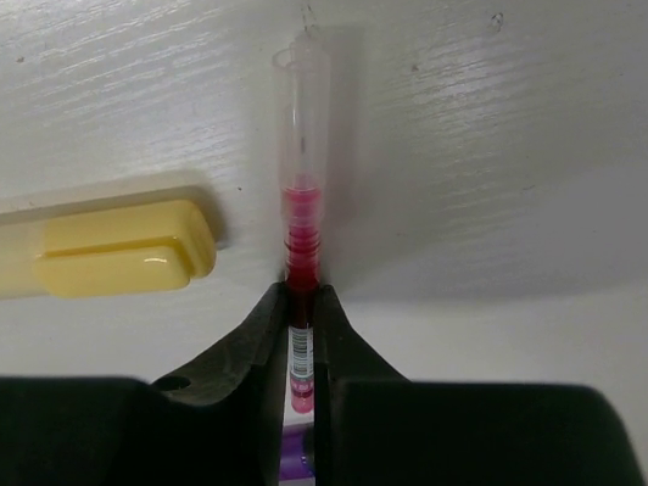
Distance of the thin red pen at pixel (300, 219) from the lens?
The depth is 4.9 inches.

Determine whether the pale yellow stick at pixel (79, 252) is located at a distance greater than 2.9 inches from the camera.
Yes

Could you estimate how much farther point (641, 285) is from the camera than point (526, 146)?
Just about 1.3 inches.

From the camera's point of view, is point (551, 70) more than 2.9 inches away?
Yes

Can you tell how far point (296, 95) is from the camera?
The depth is 4.1 inches.

